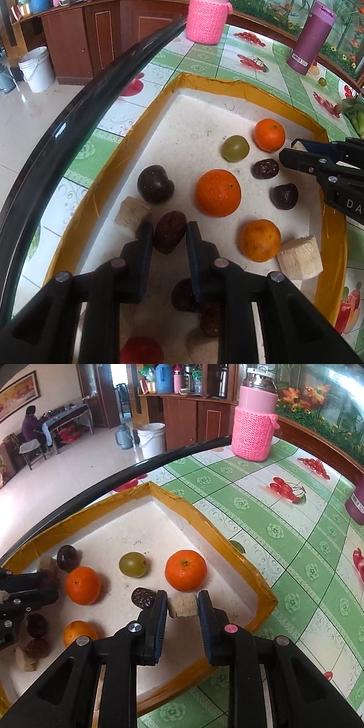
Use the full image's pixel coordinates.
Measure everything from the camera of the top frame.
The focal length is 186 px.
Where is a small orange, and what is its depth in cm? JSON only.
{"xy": [269, 134], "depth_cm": 15.7}
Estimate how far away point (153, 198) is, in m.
0.130
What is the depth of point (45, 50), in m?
1.001
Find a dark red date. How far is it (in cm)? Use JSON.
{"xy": [168, 235], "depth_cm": 11.3}
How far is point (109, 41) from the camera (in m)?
0.992
